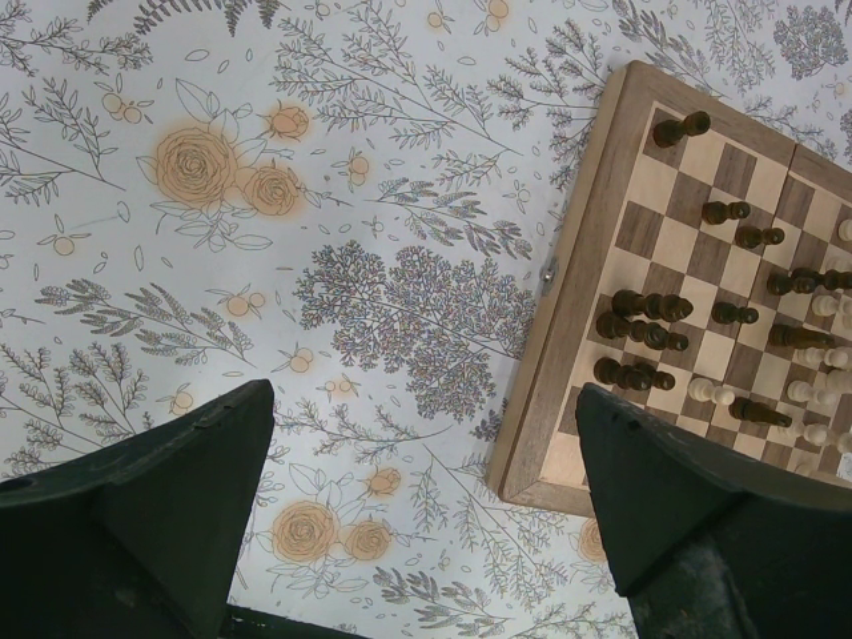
In this image, the depth of the floral cloth located at (306, 196) is roughly twenty-nine centimetres.
The floral cloth located at (306, 196) is positioned to the gripper's left.
For the fingers to line up with the board located at (640, 196), the hand should shift fourteen centimetres to the right.
The scene depth at the board located at (640, 196) is thirty-three centimetres.
Measured left/right from the fingertips, the pale pawn located at (702, 389) sits nineteen centimetres to the right.
